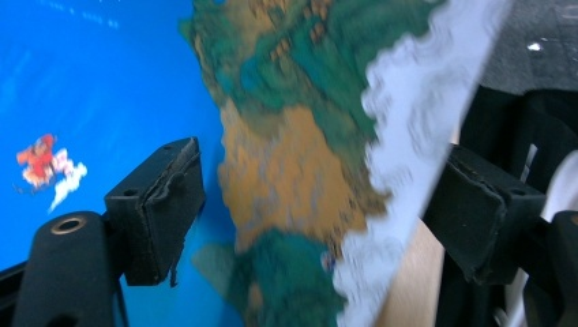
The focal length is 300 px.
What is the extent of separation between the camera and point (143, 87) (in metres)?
0.171

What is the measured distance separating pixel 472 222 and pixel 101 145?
17.0 centimetres

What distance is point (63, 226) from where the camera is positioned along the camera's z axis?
0.068 meters

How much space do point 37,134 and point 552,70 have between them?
129.8 centimetres

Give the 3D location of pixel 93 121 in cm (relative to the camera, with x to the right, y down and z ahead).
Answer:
(-10.9, -2.3, 16.3)

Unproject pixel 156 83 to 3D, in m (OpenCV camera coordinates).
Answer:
(-0.077, -0.047, 0.172)

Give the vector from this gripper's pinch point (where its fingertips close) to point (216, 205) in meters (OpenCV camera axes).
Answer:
(-0.042, 0.017, 0.021)

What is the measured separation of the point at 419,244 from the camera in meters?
0.126

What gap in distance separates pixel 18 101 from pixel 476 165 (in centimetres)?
23.1

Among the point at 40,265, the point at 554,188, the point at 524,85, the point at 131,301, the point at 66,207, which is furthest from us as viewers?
the point at 524,85

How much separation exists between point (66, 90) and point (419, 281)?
0.213 meters

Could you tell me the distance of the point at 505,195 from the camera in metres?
0.068

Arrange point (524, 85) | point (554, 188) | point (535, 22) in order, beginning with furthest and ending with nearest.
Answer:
point (535, 22), point (524, 85), point (554, 188)

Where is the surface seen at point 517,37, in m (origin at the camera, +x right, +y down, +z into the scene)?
(0.791, -0.437, 1.015)

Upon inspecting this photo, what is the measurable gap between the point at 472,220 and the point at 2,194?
204 millimetres

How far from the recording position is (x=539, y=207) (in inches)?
2.66

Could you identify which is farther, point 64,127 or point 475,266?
point 64,127

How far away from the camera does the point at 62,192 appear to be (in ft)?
0.481

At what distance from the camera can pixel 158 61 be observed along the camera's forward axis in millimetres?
178

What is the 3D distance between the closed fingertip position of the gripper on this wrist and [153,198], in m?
0.058

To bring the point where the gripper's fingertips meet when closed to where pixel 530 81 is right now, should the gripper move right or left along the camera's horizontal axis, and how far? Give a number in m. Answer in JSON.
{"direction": "right", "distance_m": 0.764}

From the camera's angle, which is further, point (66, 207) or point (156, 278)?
point (66, 207)

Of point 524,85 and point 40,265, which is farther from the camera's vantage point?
point 524,85

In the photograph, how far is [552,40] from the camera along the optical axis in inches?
39.17

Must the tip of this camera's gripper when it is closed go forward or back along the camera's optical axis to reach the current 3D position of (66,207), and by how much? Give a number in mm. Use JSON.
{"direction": "forward", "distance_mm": 32}

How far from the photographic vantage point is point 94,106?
0.167 m
